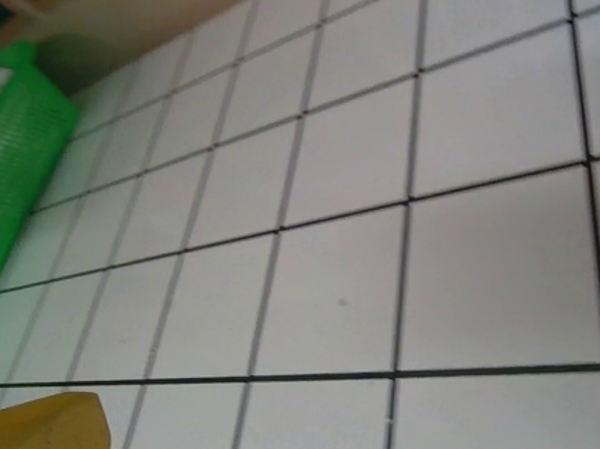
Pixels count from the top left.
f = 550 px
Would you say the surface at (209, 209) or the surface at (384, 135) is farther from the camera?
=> the surface at (209, 209)
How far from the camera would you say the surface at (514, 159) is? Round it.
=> about 28 centimeters
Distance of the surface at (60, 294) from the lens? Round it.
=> about 53 centimeters
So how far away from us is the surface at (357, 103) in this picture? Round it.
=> about 38 centimeters
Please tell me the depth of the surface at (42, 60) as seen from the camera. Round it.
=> about 76 centimeters
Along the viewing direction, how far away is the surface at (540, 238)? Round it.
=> about 25 centimeters
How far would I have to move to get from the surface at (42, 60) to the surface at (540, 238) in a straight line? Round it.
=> about 72 centimeters
